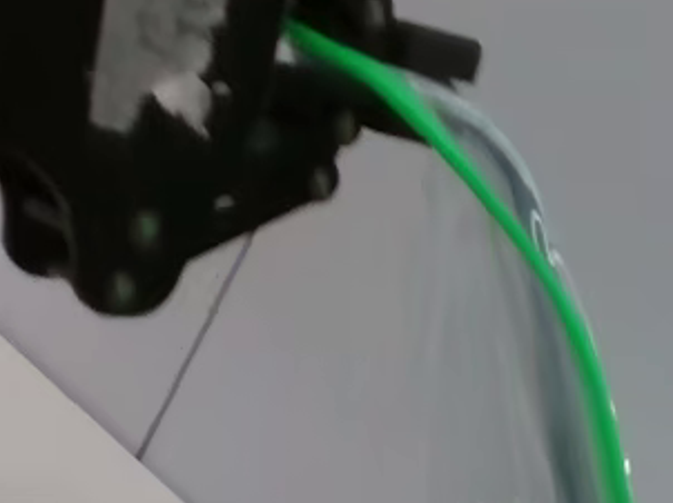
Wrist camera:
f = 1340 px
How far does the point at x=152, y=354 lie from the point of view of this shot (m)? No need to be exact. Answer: 0.60 metres
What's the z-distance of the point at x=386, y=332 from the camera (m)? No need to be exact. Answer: 0.53 metres
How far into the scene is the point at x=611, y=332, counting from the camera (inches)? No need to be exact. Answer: 18 inches
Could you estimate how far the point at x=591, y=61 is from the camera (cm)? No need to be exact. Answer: 48 centimetres
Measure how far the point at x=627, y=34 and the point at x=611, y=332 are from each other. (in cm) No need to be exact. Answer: 10 centimetres
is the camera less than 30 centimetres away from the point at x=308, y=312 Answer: no
